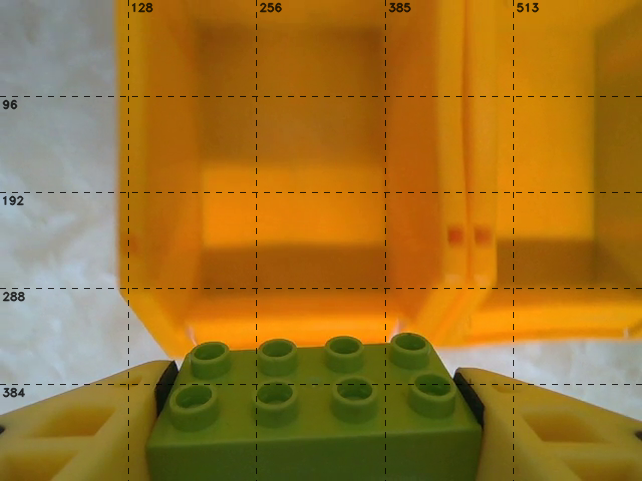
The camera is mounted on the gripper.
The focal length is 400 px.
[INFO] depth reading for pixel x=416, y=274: 16.1 centimetres
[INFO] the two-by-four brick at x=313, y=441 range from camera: 6.8 centimetres
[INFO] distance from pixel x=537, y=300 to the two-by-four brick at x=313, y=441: 16.0 centimetres
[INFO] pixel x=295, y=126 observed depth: 21.1 centimetres
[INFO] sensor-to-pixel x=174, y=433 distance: 6.9 centimetres
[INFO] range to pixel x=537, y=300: 18.8 centimetres
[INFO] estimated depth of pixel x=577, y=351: 22.8 centimetres
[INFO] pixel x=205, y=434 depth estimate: 6.8 centimetres
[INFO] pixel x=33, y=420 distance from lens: 6.7 centimetres
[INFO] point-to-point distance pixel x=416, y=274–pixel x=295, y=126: 10.4 centimetres
